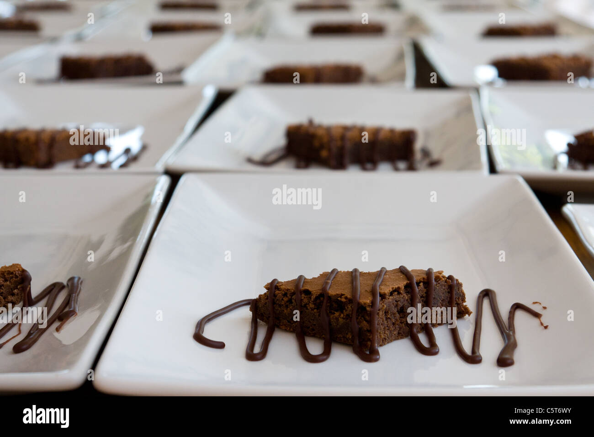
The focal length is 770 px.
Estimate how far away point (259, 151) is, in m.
0.488
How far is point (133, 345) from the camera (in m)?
0.291
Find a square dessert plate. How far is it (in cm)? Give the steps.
Pixel: (333, 106)
Opposite edges: (172, 156), (480, 120)
Apparent size = √((480 - 172)² + (156 - 120)²) = 310 px
True size ≈ 20.9 cm
Distance from the camera = focal length × true size / apparent size = 770 × 20.9 / 310 = 51.9 cm
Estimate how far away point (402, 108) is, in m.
0.532
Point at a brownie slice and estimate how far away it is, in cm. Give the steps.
Pixel: (344, 304)
Opposite edges: (251, 310), (465, 297)
Apparent size = √((465 - 251)² + (310 - 297)²) = 214 px
True size ≈ 8.9 cm
Distance from the camera = focal length × true size / apparent size = 770 × 8.9 / 214 = 32.0 cm
